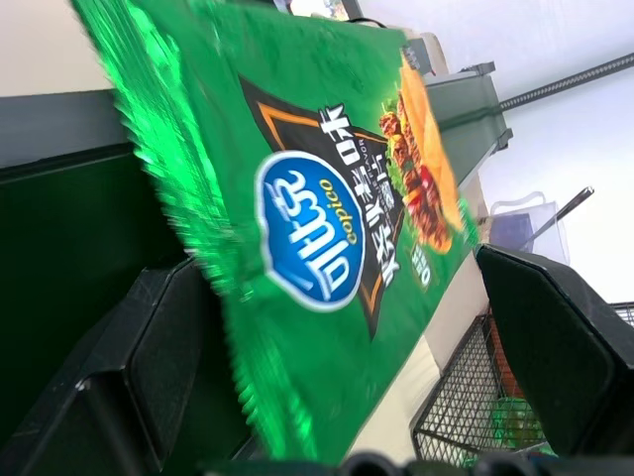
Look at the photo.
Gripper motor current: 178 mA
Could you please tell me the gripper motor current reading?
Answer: 178 mA
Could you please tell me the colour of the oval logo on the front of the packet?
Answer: Blue with a white border
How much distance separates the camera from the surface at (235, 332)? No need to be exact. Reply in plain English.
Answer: Roughly 85 mm from the viewpoint.
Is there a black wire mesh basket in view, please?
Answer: Yes, there is a black wire mesh basket at the lower right.
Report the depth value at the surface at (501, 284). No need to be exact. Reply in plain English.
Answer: About 95 mm.
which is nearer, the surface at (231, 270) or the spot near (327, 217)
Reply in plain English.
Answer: Going with the surface at (231, 270).
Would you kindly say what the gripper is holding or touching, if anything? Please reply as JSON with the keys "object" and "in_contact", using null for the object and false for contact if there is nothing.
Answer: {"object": "shiny packet with a picture of food on it", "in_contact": true}
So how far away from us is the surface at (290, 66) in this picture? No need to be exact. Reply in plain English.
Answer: It's about 115 mm away.
